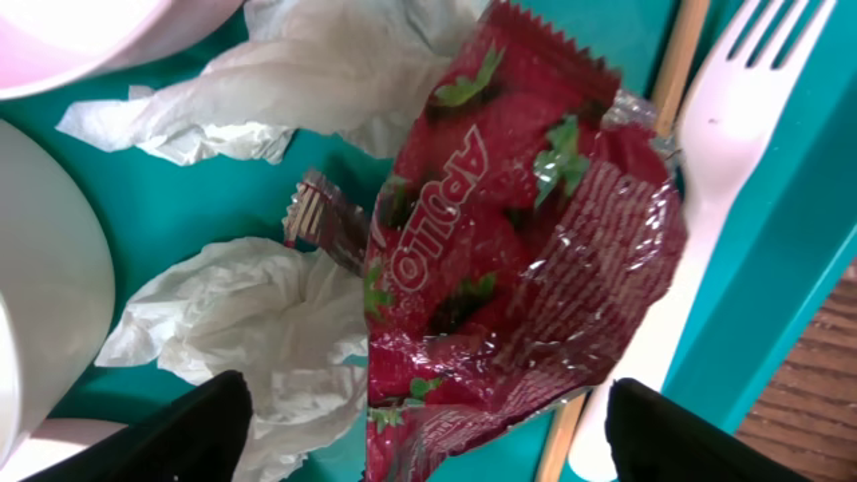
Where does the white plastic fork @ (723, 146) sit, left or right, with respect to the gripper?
It's right for the white plastic fork @ (723, 146).

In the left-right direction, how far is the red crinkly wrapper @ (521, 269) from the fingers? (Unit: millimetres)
Just about 17 mm right.

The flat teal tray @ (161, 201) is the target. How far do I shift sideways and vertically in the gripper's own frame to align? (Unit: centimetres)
It's 8.2 cm left and 2.5 cm up in the gripper's frame.

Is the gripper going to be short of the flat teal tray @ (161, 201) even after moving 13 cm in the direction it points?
No

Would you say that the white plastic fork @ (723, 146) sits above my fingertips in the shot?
Yes.

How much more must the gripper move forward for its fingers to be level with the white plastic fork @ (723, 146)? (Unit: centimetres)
About 4.2 cm, forward only.

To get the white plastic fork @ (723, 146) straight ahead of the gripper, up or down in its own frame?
Move the gripper up.

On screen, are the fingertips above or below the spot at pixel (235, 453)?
The fingertips appear above the spot at pixel (235, 453) in the picture.

